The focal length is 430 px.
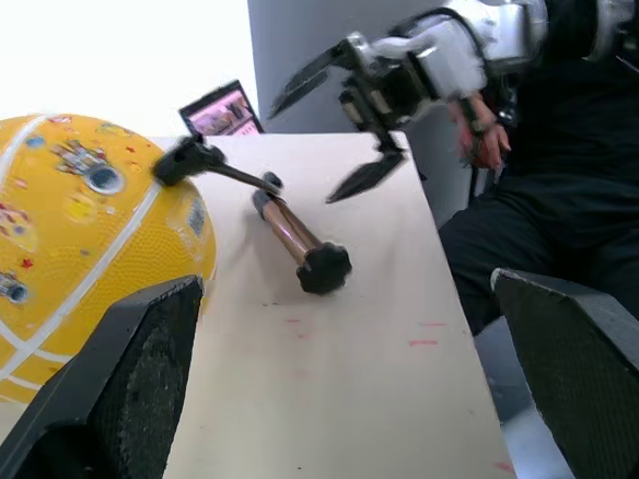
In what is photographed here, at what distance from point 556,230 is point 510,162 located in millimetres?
174

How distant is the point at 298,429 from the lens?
0.849 feet

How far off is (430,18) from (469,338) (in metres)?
0.236

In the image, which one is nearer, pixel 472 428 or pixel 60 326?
pixel 60 326

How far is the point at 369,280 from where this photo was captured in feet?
1.240

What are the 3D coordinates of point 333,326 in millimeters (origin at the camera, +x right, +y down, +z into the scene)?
(10, 67, 332)

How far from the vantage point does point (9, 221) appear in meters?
0.190

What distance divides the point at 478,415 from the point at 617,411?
8.57 inches

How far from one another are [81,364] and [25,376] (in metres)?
0.177

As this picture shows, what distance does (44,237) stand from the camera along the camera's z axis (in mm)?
192

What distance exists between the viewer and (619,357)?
0.063 metres

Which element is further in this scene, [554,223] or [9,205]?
[554,223]

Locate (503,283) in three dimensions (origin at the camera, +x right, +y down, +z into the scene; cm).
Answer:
(4.3, 1.0, 10.1)

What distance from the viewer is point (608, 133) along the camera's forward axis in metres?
0.821

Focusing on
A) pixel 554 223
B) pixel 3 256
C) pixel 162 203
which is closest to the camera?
pixel 3 256

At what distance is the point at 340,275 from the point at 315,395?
100 mm

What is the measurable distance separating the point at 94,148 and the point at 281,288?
0.202 m

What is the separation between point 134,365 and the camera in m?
0.064

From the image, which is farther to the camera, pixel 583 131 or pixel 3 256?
pixel 583 131

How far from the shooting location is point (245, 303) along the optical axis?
36.4cm

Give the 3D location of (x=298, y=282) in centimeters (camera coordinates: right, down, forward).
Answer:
(-1.9, 3.8, 38.1)

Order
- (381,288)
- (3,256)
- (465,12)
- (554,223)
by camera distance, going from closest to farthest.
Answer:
(3,256), (465,12), (381,288), (554,223)

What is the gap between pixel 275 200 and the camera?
44.3 cm
